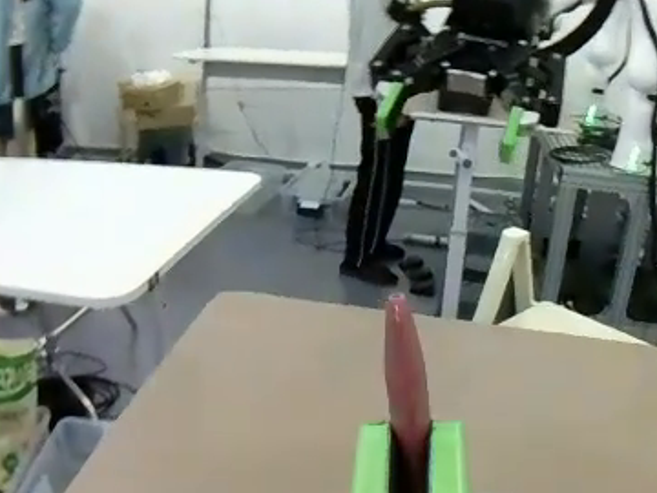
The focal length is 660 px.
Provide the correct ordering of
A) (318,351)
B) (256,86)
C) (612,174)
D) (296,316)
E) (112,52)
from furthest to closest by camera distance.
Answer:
(112,52) > (256,86) > (612,174) > (296,316) > (318,351)

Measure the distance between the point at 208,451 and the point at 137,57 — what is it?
4128 mm

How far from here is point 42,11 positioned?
225.1cm

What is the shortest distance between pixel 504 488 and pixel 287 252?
109.02 inches

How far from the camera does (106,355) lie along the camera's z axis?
2.40 meters

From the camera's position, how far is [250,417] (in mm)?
629

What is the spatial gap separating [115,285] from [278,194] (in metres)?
3.19

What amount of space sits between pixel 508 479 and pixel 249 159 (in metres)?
3.68

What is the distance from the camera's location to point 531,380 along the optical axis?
2.277ft

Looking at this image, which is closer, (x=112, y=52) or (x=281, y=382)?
(x=281, y=382)

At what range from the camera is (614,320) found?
92.06 inches

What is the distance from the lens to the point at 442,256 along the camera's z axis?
3.18 metres

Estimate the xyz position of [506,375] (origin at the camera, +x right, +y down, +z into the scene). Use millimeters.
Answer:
(195, 142, 704)

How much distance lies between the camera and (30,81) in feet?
7.75

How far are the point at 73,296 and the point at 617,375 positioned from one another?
2.285 feet

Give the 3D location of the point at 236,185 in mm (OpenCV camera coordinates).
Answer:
(-179, -119, 1274)

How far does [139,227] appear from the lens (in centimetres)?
106.2

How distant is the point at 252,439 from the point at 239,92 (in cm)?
354.1

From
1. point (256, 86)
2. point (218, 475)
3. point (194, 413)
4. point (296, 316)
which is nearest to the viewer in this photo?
point (218, 475)

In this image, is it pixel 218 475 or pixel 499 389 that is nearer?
pixel 218 475

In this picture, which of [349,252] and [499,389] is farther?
[349,252]

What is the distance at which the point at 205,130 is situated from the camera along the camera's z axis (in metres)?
3.99

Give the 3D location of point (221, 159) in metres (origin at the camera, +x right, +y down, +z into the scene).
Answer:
(-0.677, -0.546, 4.126)
